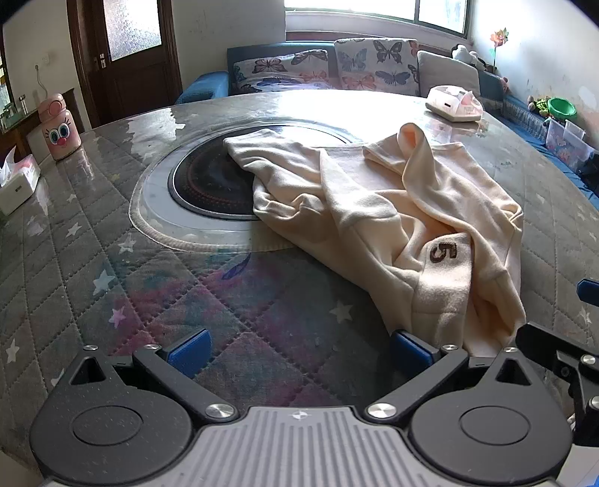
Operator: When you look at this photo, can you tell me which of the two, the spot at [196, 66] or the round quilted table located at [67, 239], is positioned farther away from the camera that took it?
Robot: the spot at [196, 66]
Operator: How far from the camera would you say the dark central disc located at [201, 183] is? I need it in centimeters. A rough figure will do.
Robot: 29 cm
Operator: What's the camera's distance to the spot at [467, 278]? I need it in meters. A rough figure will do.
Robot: 0.14 m
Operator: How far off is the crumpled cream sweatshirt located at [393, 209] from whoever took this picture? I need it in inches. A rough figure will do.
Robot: 7 in
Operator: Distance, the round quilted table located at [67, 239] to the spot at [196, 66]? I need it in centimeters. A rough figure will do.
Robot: 190 cm
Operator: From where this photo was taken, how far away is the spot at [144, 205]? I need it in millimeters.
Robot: 264 mm
